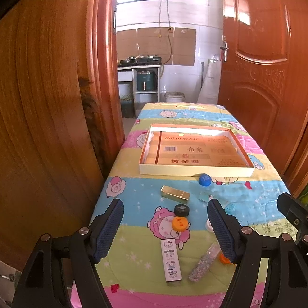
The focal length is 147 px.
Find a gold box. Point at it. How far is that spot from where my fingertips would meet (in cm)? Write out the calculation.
Where the fingertips would meet: pixel (166, 200), depth: about 13.1 cm
Gold box: pixel (175, 192), depth: about 30.1 cm
Forward = object depth - fingertip depth = 30.1 - 13.1 = 17.0 cm
Right of the fingertips: about 1.8 cm
Down from the fingertips: about 2.8 cm
Straight-line distance = sqrt(forward^2 + right^2 + down^2) = sqrt(17.0^2 + 1.8^2 + 2.8^2) = 17.3 cm
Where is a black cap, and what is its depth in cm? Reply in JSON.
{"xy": [182, 210], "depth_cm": 26.5}
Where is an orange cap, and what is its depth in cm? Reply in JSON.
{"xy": [180, 224], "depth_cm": 24.9}
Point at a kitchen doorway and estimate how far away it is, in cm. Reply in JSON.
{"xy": [160, 71], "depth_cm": 164.7}
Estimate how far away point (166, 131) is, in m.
0.530
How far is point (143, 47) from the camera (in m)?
1.706
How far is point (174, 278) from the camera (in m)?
0.174
